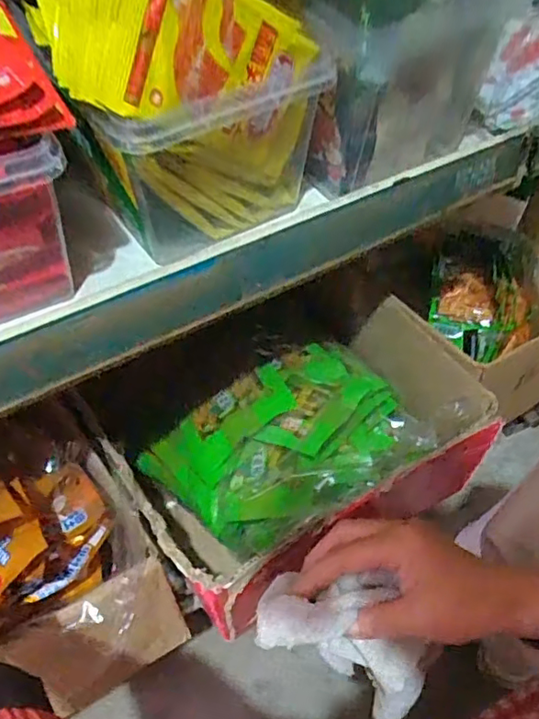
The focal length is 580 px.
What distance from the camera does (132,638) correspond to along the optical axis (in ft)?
1.52

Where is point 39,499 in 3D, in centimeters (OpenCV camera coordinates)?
(-19.8, 13.4, 49.8)

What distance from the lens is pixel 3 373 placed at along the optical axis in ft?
1.20

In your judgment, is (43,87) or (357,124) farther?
(357,124)

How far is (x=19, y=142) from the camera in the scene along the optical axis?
0.33m

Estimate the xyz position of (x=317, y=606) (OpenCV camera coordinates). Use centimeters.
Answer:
(2.8, 14.4, 29.8)

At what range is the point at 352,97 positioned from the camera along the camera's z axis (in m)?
0.44

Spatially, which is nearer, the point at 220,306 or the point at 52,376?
the point at 52,376

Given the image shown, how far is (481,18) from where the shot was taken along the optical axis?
44.3 centimetres

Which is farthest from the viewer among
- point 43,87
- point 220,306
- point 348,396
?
point 348,396

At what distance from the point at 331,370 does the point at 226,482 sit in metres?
0.15

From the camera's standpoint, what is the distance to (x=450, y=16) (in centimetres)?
42.3

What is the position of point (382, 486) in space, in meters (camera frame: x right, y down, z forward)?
(0.101, 0.120, 0.487)

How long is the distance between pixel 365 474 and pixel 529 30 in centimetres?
40.0

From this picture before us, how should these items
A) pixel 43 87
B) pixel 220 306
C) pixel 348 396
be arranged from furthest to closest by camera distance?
pixel 348 396 → pixel 220 306 → pixel 43 87

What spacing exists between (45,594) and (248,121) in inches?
14.51

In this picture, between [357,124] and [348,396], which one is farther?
[348,396]

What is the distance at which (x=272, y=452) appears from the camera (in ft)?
1.77

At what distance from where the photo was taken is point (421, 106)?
1.584ft

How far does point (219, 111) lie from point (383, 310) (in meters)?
0.30

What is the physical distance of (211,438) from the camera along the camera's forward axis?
0.55 m

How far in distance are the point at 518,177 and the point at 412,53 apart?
184 millimetres

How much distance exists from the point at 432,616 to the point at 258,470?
0.27 m
